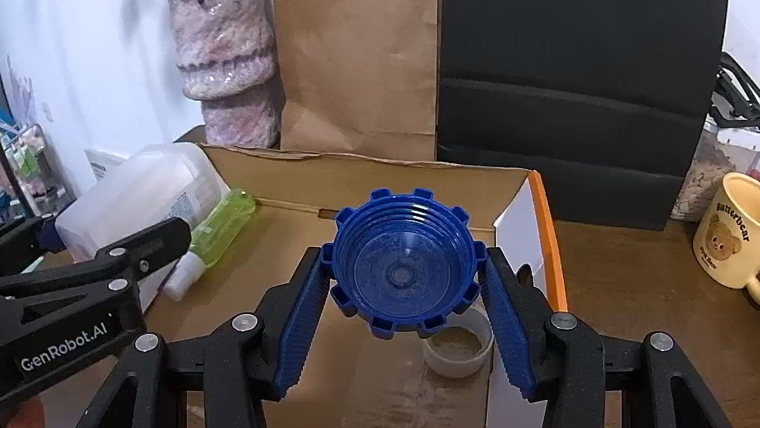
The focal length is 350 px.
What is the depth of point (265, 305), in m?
0.079
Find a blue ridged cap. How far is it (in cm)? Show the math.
Position in the image: (404, 258)
Edge pixels: (335, 302), (466, 225)
Span in the image = √((466 - 335)² + (302 - 225)²) = 152 px
Real span ≈ 4.9 cm
Distance from the camera = focal length · real span / span in the image = 350 · 4.9 / 152 = 11.3 cm
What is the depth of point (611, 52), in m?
0.232
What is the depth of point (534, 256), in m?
0.207
